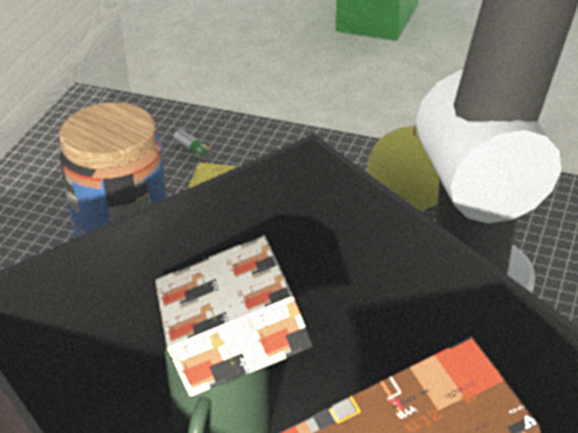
### Could you figure out which of the battery located at (193, 145) and the box located at (229, 316) is farther away?
the battery

### need distance the box located at (229, 316) to the point at (467, 122)
Use cm. Round it. Spell it out.
twenty-four centimetres

### Give me the depth of the point at (484, 313). Use cm. Round it. Spell it out.
sixty-nine centimetres

### Of the point at (315, 247) and the point at (292, 133), is the latter farther from the camera? Return a boolean.
true

### camera to the point at (467, 122) distance pls
Use cm. Round it. Spell it out.
seventy-six centimetres

